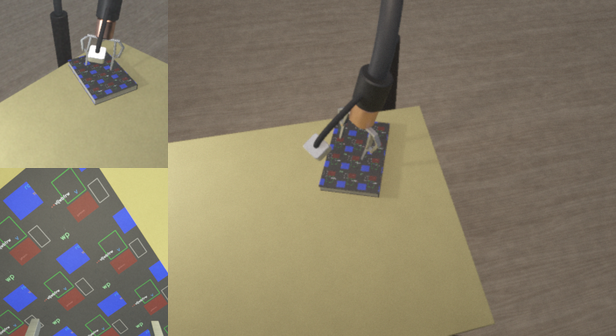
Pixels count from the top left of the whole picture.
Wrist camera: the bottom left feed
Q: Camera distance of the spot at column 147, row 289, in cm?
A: 15.8 cm
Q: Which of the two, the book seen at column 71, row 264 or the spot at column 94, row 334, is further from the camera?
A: the spot at column 94, row 334
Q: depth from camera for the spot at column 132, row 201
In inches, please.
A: 6.1 in
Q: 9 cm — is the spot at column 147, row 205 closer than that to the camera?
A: no
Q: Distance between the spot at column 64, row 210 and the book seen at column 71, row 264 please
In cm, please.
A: 4.3 cm
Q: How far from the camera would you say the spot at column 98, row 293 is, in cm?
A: 15.7 cm
